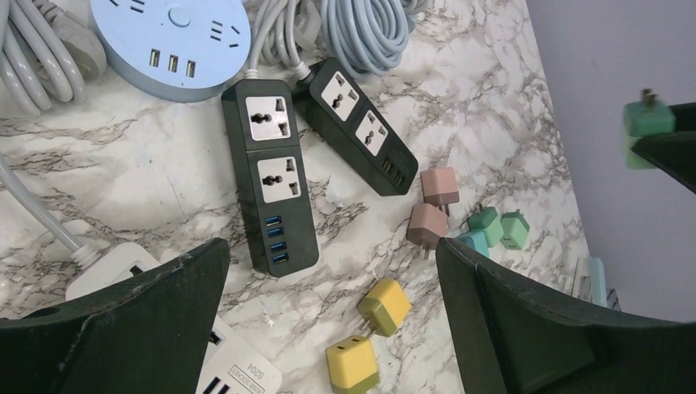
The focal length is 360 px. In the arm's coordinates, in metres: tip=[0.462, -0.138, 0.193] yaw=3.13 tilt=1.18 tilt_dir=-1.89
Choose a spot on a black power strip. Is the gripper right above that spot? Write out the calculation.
Black power strip: at (257, 100)
Going straight down, the gripper lands at: (212, 261)
Offset right in the picture: about 0.011 m
Offset up in the picture: about 0.123 m
Picture right, in the arm's axes = (cos(yaw), sin(yaw)) = (cos(3.13), sin(3.13)) = (-1.000, 0.012)
Picture up, in the arm's axes = (-sin(yaw), cos(yaw)) = (-0.012, -1.000)
Move = offset right * picture right + offset up * picture up = 0.011 * (-1.000, 0.012) + 0.123 * (-0.012, -1.000) = (-0.012, -0.123) m
Goal = tip + move = (0.462, -0.138) + (-0.012, -0.123) = (0.450, -0.261) m
Distance to move = sqrt((-0.012)^2 + (-0.123)^2) = 0.124 m
Lined up (within 0.02 m)? 0.124 >= 0.02, so no
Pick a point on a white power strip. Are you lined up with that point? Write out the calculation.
White power strip: at (238, 371)
Going straight down, the gripper lands at: (212, 261)
Offset right in the picture: about 0.017 m
Offset up in the picture: about -0.081 m
Picture right, in the arm's axes = (cos(yaw), sin(yaw)) = (cos(3.13), sin(3.13)) = (-1.000, 0.012)
Picture up, in the arm's axes = (-sin(yaw), cos(yaw)) = (-0.012, -1.000)
Move = offset right * picture right + offset up * picture up = 0.017 * (-1.000, 0.012) + (-0.081) * (-0.012, -1.000) = (-0.016, 0.081) m
Goal = tip + move = (0.462, -0.138) + (-0.016, 0.081) = (0.446, -0.057) m
Distance to move = sqrt((-0.016)^2 + 0.081^2) = 0.083 m
Lined up (within 0.02 m)? 0.083 >= 0.02, so no
